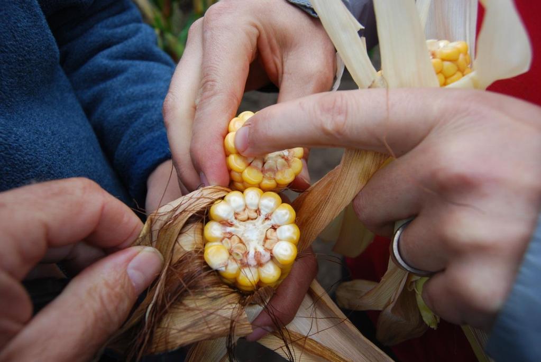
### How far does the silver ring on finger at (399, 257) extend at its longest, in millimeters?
21 mm

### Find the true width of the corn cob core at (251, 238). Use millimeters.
44 mm

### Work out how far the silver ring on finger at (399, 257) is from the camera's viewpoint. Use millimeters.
181 mm

